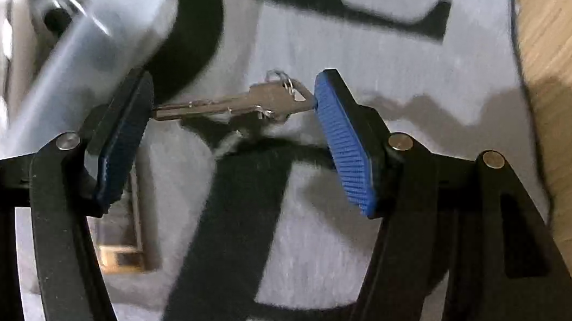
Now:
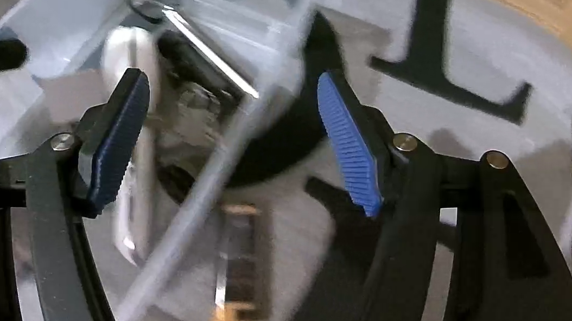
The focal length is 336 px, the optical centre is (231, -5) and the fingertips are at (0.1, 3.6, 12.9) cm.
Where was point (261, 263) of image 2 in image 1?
[138, 201]
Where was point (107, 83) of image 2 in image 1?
out of view
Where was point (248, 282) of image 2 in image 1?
[126, 222]
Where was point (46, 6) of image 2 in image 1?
out of view
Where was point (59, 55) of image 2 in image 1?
out of view
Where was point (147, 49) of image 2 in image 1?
[22, 6]
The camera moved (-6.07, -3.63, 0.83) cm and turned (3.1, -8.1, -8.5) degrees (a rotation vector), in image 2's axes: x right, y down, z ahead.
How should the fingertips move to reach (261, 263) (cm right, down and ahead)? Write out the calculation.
Same point in image 1: (138, 201)
Lens distortion: too large to triangulate
Depth ~ 14.4 cm
Right of the camera ~ 1.7 cm
Down from the camera ~ 15.1 cm
Offset = (right, down, depth) - fingertips = (1.7, 15.1, 14.4) - (0.1, 3.6, 12.9) = (1.6, 11.5, 1.5) cm
Between the fingers? no
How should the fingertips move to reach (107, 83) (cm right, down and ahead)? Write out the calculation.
Same point in image 1: out of view, so can't triangulate
Depth ~ 19.2 cm
Right of the camera ~ -7.6 cm
Down from the camera ~ 5.4 cm
Offset = (right, down, depth) - fingertips = (-7.6, 5.4, 19.2) - (0.1, 3.6, 12.9) = (-7.7, 1.8, 6.3) cm
Between the fingers? no
